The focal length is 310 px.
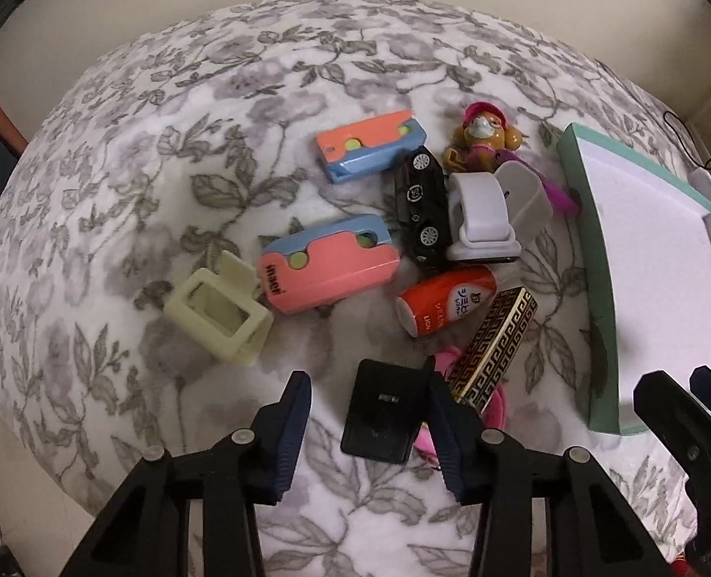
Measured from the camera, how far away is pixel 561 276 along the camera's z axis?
16.7 centimetres

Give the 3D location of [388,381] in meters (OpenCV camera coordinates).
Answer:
(0.012, 0.033, 0.105)

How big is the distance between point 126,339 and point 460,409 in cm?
20.2

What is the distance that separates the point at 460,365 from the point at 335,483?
0.09 meters

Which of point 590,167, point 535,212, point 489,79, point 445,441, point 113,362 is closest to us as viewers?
point 445,441

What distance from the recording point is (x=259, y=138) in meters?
0.20

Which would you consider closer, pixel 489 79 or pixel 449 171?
pixel 449 171

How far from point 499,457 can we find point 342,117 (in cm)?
23.1

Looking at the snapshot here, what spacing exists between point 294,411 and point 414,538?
113mm

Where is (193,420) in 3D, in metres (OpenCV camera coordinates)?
(-0.094, 0.075, 0.147)

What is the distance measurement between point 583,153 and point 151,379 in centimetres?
37.3

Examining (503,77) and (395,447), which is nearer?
(395,447)

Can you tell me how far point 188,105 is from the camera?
22.0 cm

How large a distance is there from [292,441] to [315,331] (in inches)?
3.10

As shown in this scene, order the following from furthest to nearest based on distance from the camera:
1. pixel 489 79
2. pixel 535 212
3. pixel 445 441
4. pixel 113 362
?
pixel 489 79 → pixel 113 362 → pixel 535 212 → pixel 445 441

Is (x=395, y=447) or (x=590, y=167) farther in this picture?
(x=590, y=167)

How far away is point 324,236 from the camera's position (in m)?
0.16

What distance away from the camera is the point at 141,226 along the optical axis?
7.34 inches

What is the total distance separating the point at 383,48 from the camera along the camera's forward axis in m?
0.24

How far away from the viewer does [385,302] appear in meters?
0.17

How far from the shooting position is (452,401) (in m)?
0.09

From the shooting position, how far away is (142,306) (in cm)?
16.8

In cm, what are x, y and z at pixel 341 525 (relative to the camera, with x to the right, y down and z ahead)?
(-0.9, 12.7, 12.8)
